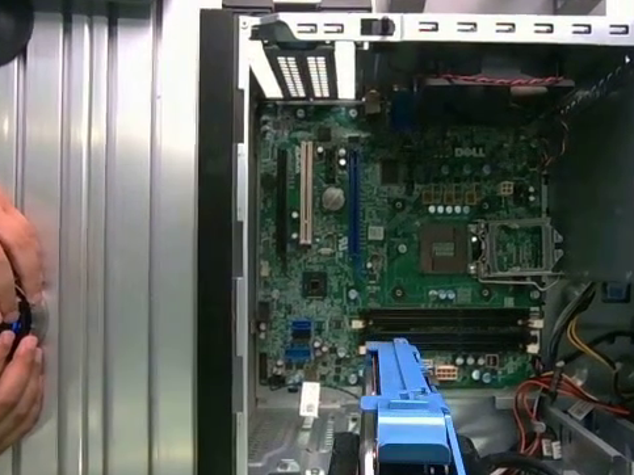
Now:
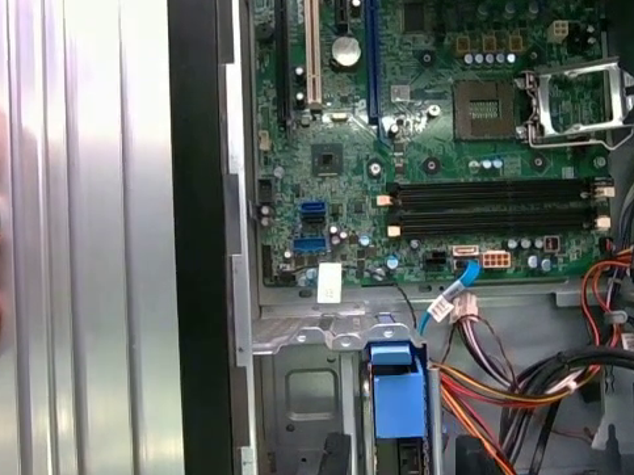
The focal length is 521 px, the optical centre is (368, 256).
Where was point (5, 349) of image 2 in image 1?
[47, 418]
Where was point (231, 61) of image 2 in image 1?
[241, 274]
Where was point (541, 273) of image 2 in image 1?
[483, 383]
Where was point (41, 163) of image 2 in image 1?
[83, 270]
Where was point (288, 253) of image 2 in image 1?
[280, 361]
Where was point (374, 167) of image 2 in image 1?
[352, 292]
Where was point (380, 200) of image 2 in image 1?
[355, 323]
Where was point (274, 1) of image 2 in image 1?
[277, 156]
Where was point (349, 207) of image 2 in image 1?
[331, 324]
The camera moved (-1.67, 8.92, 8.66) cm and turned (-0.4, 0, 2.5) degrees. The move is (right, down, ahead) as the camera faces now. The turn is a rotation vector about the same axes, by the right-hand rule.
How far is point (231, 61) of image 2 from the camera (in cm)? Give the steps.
In image 1: (241, 274)
Lens distortion: small
With the camera's turn undone = (241, 274) rotated by (0.4, 0, -2.5) degrees = (242, 276)
Parallax in y = 276 - 61 = 215 px
Pixels from centre = 276 - 256 = 20 px
Depth = (focal length * move down - pixels from centre * move ahead) / parallax = (521 * 8.92 - 20 * 8.66) / 215 = (4647.32 - 173.2) / 215 = 4474.12 / 215 = 20.8 cm
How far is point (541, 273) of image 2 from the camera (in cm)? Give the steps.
In image 1: (483, 383)
Lens distortion: small
With the camera's turn undone = (483, 383) rotated by (0.4, 0, -2.5) degrees = (488, 374)
Parallax in y = 374 - 273 = 101 px
Pixels from centre = 374 - 256 = 118 px
Depth = (focal length * move down - pixels from centre * move ahead) / parallax = (521 * 8.92 - 118 * 8.66) / 101 = (4647.32 - 1021.88) / 101 = 3625.44 / 101 = 35.9 cm
